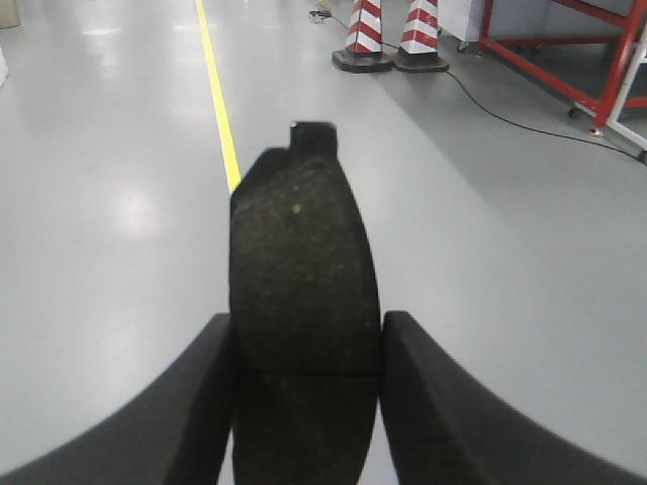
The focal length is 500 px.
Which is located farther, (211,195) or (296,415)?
(211,195)

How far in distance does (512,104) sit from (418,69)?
689mm

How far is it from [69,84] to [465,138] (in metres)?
2.263

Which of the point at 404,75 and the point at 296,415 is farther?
the point at 404,75

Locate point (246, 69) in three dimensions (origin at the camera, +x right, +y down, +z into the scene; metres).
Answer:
(-0.415, -0.993, 3.256)

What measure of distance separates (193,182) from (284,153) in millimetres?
2013

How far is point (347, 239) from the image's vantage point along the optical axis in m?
0.119

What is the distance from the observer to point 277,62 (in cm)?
339.4

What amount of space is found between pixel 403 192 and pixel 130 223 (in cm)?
108.4

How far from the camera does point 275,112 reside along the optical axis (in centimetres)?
269.1

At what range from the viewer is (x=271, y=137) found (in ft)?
8.003

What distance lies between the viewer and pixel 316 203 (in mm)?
119

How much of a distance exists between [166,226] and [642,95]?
2.937 metres

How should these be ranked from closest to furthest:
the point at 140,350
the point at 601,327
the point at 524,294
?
the point at 140,350, the point at 601,327, the point at 524,294

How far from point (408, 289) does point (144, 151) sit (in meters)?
1.394

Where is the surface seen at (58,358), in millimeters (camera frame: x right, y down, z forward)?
(-674, 367, 1349)

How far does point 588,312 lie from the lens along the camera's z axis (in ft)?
5.054

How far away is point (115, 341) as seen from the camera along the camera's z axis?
4.588ft

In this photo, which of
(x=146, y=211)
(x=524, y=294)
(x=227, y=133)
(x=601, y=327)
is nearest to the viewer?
(x=601, y=327)

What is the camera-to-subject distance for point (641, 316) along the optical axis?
152.8cm

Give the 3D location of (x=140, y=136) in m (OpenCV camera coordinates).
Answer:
(-0.819, -0.408, 2.415)

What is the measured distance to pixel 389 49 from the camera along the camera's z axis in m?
3.766

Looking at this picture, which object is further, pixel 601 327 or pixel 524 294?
pixel 524 294
